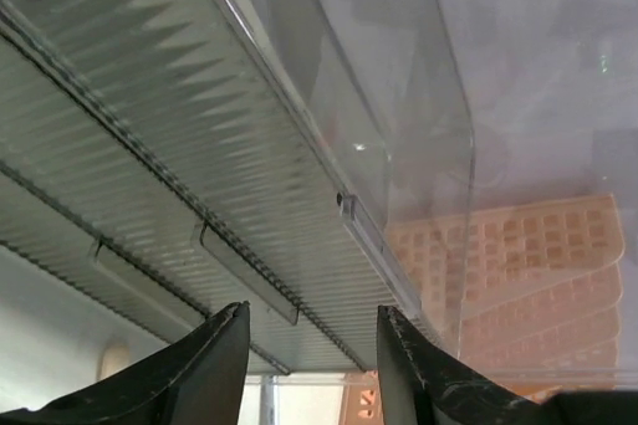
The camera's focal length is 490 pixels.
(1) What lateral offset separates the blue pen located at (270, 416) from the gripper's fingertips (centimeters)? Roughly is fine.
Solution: left: 4 cm
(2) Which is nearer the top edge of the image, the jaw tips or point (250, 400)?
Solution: the jaw tips
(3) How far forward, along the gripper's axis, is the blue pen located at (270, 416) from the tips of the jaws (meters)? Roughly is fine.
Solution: about 0.06 m
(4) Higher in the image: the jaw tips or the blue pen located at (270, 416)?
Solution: the jaw tips
